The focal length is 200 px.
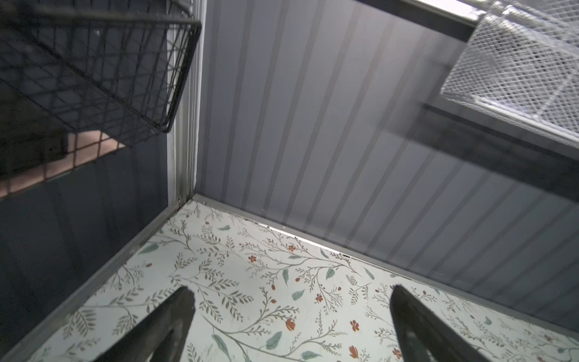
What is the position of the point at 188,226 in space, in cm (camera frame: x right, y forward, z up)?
(-21.0, 42.0, -8.9)

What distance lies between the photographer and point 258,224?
482 mm

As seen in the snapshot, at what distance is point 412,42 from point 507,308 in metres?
0.647

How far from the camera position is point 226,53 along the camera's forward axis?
14.69 inches

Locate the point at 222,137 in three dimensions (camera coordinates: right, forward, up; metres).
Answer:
(-0.149, 0.450, 0.089)

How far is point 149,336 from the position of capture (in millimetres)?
68

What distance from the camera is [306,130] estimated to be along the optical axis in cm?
41.3

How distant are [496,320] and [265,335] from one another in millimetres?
529

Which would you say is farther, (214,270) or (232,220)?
(232,220)

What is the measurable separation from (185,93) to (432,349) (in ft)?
1.522

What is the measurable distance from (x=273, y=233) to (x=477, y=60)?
1.438 ft

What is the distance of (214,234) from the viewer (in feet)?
1.385

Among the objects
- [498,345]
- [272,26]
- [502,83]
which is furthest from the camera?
[498,345]

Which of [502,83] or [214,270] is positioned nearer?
[502,83]

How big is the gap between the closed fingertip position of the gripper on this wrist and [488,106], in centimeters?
29.7

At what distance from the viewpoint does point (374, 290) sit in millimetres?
425

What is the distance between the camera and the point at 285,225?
53.4 cm

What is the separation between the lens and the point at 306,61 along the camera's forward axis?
0.359 metres

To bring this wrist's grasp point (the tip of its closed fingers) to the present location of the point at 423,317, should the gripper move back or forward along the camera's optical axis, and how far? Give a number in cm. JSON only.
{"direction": "back", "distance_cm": 2.3}

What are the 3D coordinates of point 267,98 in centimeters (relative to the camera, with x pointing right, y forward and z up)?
(-4.3, 39.7, 14.9)

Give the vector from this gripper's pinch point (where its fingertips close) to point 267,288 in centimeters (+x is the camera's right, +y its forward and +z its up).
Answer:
(-4.0, 26.7, -13.0)

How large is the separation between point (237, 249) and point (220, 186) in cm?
17.0

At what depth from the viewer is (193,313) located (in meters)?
0.098

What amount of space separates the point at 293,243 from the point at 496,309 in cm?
51.3

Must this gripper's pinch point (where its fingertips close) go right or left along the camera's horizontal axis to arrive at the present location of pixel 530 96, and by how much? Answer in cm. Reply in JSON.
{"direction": "right", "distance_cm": 28.0}

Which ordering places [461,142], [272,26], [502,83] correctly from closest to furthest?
[502,83]
[272,26]
[461,142]
